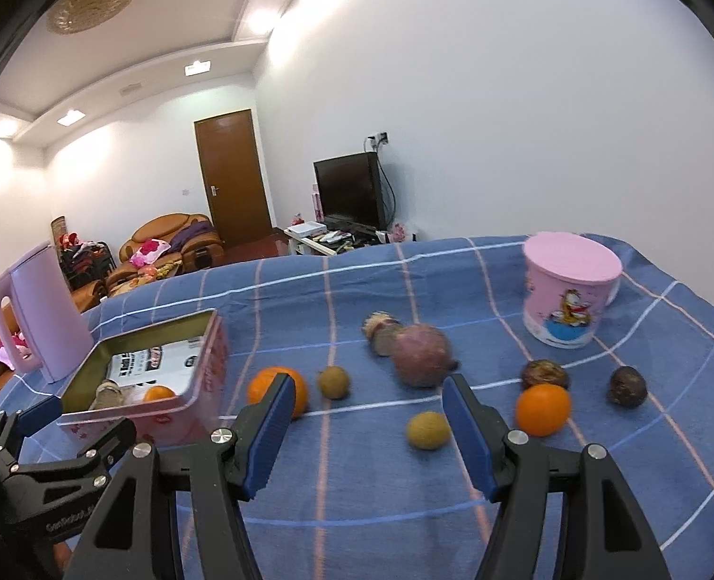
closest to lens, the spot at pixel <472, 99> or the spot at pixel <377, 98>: The spot at pixel <472, 99>
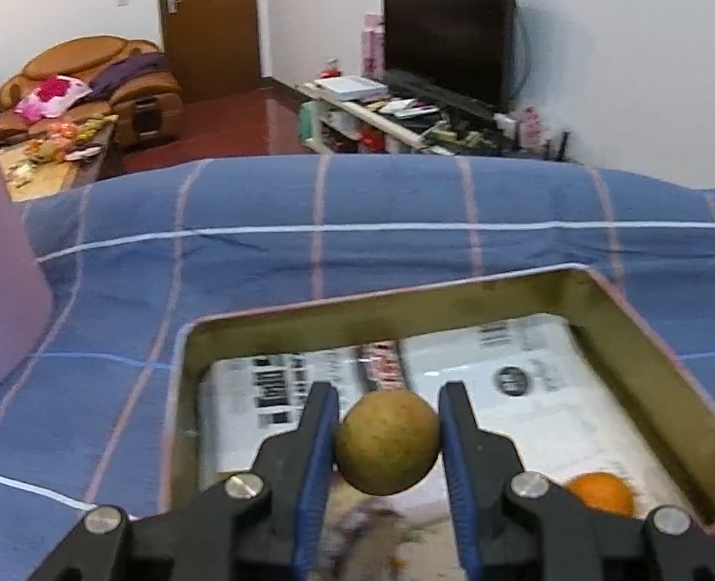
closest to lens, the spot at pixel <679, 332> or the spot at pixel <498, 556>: The spot at pixel <498, 556>
